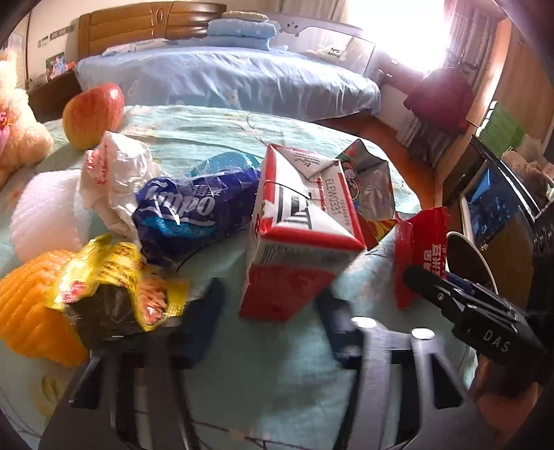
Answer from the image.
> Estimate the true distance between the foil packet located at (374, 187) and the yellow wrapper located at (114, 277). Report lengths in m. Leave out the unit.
0.138
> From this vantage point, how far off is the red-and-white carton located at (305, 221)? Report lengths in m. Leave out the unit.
0.059
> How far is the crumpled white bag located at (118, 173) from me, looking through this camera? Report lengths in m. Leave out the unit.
0.105
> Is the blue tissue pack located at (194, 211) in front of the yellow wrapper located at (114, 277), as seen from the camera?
No.
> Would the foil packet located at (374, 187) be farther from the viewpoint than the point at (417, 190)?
No.
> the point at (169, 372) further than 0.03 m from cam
Yes.
